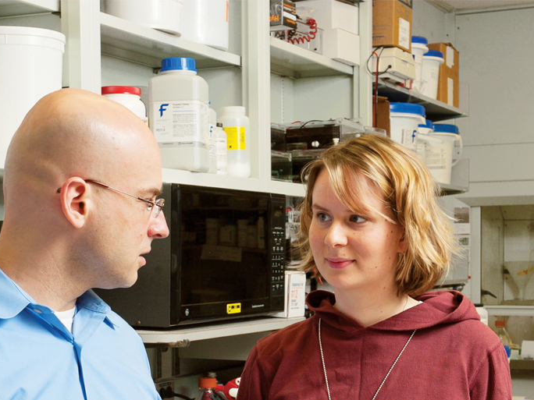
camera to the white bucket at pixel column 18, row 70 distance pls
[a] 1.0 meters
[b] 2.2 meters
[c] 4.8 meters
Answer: b
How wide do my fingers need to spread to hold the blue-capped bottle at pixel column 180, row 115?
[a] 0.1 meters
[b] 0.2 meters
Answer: a
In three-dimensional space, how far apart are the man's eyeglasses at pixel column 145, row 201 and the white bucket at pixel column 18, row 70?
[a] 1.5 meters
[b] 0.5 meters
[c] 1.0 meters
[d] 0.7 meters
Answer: d
